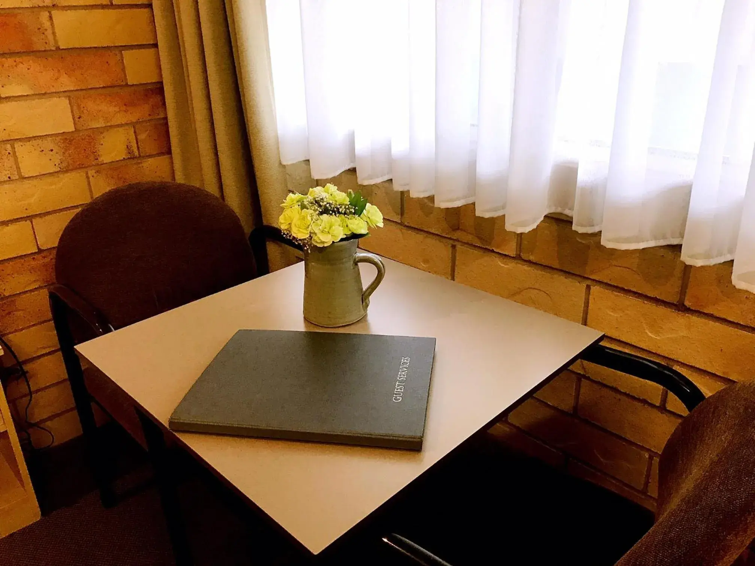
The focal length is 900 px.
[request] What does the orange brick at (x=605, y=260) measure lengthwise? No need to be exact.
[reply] approximately 0.3 m
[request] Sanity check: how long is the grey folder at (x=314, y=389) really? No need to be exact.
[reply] approximately 0.3 m
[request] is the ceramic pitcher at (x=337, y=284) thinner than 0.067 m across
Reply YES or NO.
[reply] NO
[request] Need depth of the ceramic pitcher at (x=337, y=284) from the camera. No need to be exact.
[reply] approximately 1.4 m
